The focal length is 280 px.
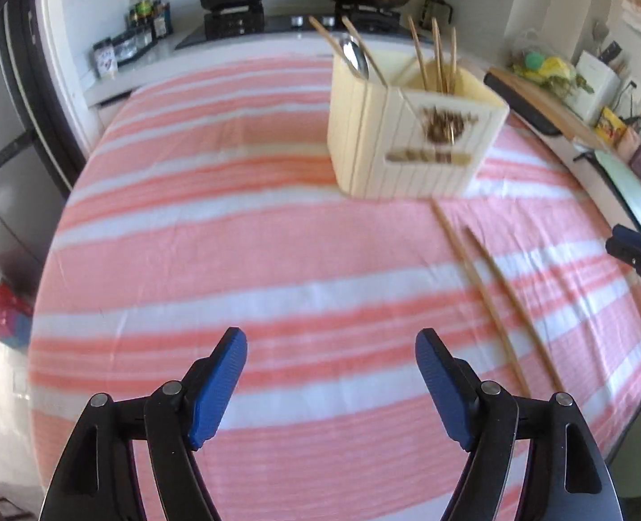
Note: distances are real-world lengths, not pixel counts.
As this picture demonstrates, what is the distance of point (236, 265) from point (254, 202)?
0.072 metres

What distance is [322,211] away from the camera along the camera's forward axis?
26.1 cm

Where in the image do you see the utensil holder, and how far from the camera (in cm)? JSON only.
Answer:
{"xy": [417, 134], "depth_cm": 20.6}

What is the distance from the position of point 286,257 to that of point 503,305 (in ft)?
0.675

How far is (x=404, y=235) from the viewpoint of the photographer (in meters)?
0.251

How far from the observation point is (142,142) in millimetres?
321

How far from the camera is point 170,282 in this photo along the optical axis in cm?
21.3

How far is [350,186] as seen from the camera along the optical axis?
0.867 feet

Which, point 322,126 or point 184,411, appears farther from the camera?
point 322,126

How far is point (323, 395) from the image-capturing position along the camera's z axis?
0.573ft

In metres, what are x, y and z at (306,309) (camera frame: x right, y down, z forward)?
(-0.011, 0.037, 0.209)

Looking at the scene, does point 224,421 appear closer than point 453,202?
Yes

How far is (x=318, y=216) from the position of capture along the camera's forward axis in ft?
0.843

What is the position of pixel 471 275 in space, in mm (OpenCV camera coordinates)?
(141, 14, 232)

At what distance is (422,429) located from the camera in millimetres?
161

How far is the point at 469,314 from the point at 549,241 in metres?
0.184

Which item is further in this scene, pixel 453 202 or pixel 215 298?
pixel 453 202

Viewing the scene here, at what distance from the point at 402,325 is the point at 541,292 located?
174mm
